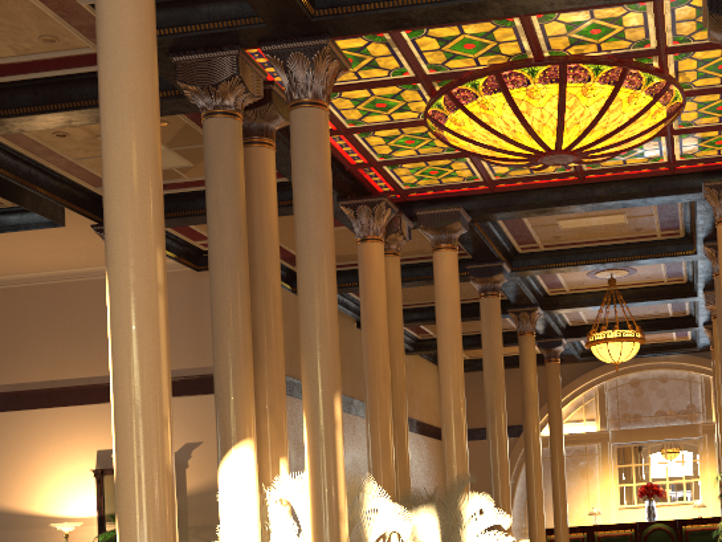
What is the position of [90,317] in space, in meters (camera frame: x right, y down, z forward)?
(-4.50, 0.86, 20.81)

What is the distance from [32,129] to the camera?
522 inches

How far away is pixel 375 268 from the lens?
619 inches

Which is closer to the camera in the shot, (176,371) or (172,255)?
(172,255)

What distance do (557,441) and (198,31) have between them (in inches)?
703

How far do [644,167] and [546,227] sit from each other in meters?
3.25

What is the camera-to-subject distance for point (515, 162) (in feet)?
44.7

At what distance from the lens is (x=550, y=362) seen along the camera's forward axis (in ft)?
89.2

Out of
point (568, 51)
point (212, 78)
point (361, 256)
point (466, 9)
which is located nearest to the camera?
point (466, 9)

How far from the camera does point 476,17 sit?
1067cm

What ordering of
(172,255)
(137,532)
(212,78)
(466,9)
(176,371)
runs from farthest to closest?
(176,371) > (172,255) > (212,78) > (466,9) > (137,532)

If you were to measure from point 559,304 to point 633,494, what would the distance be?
9189 millimetres

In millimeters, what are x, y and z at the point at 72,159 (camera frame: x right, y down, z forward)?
(-3395, -1242, 15113)

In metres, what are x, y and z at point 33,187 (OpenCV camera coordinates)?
(-3.90, -0.92, 15.34)

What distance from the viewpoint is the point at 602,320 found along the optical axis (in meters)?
26.7

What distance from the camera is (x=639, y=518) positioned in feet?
99.5

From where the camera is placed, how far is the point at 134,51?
771 cm

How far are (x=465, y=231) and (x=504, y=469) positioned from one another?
4.52 metres

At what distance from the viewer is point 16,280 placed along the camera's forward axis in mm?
21324

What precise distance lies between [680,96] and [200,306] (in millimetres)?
9893

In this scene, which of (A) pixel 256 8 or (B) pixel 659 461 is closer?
(A) pixel 256 8

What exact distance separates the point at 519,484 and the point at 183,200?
693 inches

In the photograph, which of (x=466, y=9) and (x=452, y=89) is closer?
(x=466, y=9)
